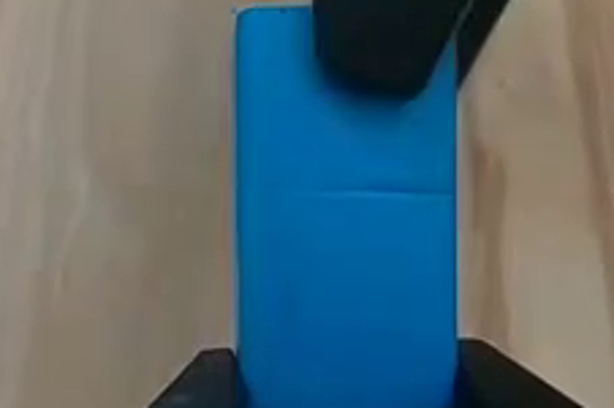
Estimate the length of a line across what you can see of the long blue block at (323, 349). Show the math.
Actual span ≈ 2.3 cm
Opposite edges: (240, 349), (455, 349)
Span in pixels = 455 - 240 = 215 px
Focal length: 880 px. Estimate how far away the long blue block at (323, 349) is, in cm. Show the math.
Distance = focal length × actual span / span in pixels = 880 × 2.3 / 215 = 9.4 cm
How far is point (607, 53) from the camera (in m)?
0.317
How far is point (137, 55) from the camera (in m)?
0.231
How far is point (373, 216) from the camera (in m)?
0.093
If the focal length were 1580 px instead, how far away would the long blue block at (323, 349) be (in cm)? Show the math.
Distance = focal length × actual span / span in pixels = 1580 × 2.3 / 215 = 16.9 cm
